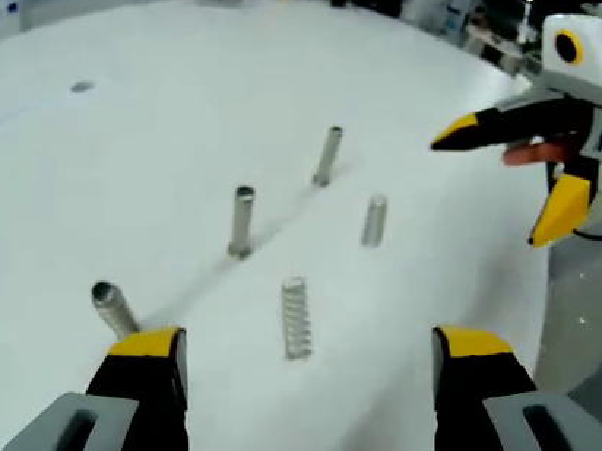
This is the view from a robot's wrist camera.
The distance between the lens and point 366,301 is 212 millimeters.
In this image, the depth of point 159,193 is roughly 237 millimeters.
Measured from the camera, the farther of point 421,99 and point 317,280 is point 421,99.
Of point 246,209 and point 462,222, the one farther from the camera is point 462,222.
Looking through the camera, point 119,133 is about 274 millimeters away.
